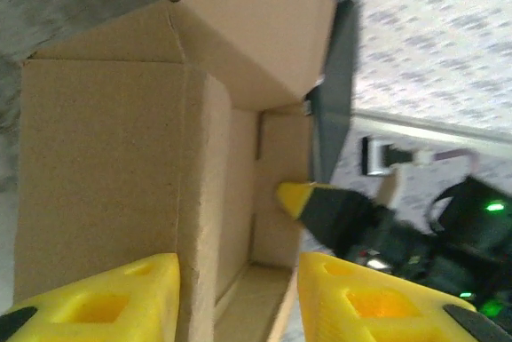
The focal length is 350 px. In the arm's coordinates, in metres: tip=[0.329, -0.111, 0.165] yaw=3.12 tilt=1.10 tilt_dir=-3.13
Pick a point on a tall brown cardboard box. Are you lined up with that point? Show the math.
Tall brown cardboard box: at (150, 157)
Where the gripper would land if lowered vertically: (205, 259)
Error right in the image ≈ 0.002 m
Error up in the image ≈ 0.027 m
Image right, in the arm's axes = (cos(yaw), sin(yaw)) = (cos(3.12), sin(3.12)) = (-1.000, 0.022)
Image up, in the arm's axes = (-sin(yaw), cos(yaw)) = (-0.022, -1.000)
Move = error right * image right + error up * image up = 0.002 * (-1.000, 0.022) + 0.027 * (-0.022, -1.000) = (-0.003, -0.027) m
Goal = tip + move = (0.329, -0.111) + (-0.003, -0.027) = (0.326, -0.138) m
Distance to move = sqrt((-0.003)^2 + (-0.027)^2) = 0.027 m
Lined up (within 0.02 m)? 0.027 >= 0.02, so no
